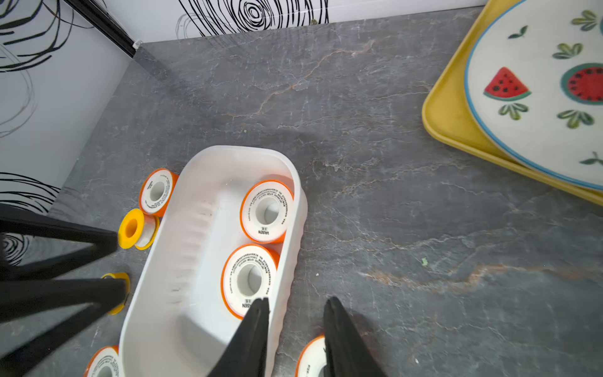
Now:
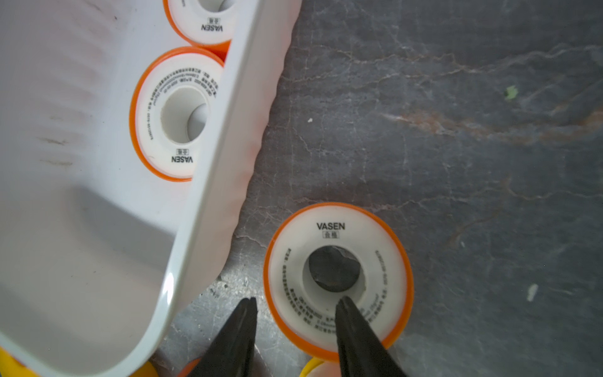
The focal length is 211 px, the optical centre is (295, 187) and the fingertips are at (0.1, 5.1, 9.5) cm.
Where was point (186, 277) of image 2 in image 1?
out of view
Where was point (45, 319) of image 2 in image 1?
out of view
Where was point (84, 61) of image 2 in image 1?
[194, 240]
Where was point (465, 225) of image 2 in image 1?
[415, 347]
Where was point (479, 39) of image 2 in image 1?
[402, 230]
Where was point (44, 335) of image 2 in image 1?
out of view
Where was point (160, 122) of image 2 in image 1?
[236, 283]
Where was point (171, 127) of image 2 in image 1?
[241, 285]
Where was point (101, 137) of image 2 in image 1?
[197, 283]
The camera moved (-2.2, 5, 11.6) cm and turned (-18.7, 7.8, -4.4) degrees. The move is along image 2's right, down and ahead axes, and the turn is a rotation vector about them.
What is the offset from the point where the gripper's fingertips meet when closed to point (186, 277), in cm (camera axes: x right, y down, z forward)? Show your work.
Match in image 1: out of view, so can't triangulate
Estimated depth ≈ 8.1 cm
Right of the camera ≈ -4.2 cm
Down from the camera ≈ 3.2 cm
From the fingertips = (right, down, depth) − fingertips = (-4.2, 3.2, 8.1) − (0.1, 5.1, 9.5) = (-4.3, -1.9, -1.4) cm
Between the fingers? no
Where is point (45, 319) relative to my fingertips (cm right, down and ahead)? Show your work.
Match in image 1: out of view, so can't triangulate
Estimated depth ≈ 11.7 cm
Right of the camera ≈ -13.9 cm
Down from the camera ≈ 6.9 cm
From the fingertips = (right, down, depth) − fingertips = (-13.9, 6.9, 11.7) − (0.1, 5.1, 9.5) = (-14.0, 1.8, 2.2) cm
Between the fingers? no
